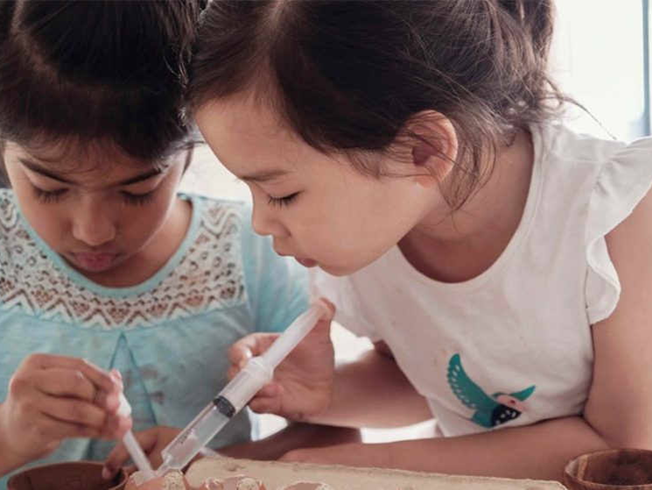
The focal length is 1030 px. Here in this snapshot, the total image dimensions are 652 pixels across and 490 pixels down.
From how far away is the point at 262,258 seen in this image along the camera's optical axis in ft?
3.41

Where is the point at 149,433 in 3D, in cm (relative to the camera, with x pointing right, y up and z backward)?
(-15, -16, -86)

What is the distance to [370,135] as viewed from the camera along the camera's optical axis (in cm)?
72

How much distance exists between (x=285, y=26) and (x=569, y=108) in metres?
0.32

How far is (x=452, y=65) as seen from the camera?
74 cm

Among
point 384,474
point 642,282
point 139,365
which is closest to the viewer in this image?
point 384,474

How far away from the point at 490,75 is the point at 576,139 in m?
0.13

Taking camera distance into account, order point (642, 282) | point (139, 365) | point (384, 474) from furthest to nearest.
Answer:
point (139, 365), point (642, 282), point (384, 474)

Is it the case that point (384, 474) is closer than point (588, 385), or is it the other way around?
point (384, 474)

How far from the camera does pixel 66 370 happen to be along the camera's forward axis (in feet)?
2.54

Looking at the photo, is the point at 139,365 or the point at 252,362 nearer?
the point at 252,362

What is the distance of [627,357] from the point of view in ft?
2.64

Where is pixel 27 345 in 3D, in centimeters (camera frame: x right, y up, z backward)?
(-29, -10, -99)

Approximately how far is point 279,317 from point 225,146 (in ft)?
1.04

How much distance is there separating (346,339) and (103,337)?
1.48 m

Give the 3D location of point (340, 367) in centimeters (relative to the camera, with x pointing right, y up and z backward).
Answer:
(1, -12, -102)

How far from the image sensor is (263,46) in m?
0.72

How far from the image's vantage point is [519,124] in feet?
2.81

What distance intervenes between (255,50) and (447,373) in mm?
371

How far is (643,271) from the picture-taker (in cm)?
78

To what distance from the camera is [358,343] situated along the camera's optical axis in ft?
7.94

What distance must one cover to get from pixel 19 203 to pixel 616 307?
0.53 meters

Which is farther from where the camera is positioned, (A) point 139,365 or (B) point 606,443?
(A) point 139,365
